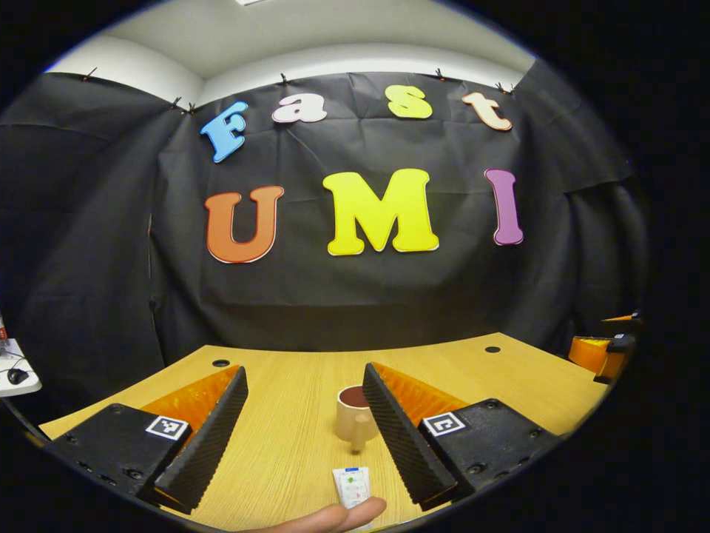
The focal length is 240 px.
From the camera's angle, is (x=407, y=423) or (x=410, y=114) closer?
(x=407, y=423)

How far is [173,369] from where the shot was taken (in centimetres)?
42.9

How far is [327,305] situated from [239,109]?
3.178 feet

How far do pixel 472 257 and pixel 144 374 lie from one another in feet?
3.980

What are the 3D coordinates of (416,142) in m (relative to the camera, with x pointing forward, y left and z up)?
(0.722, -0.242, 0.494)

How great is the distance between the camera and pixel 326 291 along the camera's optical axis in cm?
67.7

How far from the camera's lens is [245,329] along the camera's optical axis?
664 millimetres

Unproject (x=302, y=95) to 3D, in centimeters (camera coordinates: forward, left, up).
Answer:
(71.3, 16.0, 80.3)

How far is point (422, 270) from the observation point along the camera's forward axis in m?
0.688

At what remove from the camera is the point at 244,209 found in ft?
2.238

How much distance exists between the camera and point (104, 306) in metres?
0.411

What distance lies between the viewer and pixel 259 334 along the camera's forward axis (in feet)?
2.192

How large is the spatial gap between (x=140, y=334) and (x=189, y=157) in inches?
31.56

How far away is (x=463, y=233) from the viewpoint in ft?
2.270

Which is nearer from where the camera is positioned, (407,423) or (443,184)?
(407,423)

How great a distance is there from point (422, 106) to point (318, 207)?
683 mm

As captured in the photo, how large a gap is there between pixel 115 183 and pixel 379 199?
3.043 ft

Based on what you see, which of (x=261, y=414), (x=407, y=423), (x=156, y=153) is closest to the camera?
(x=407, y=423)

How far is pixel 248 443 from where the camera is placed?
0.790 feet

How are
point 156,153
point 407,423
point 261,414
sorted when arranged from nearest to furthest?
point 407,423 → point 261,414 → point 156,153

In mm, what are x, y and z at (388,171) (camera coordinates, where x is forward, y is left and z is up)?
(703, -121, 343)

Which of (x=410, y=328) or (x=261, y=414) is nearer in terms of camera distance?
(x=261, y=414)

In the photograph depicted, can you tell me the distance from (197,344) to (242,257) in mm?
395
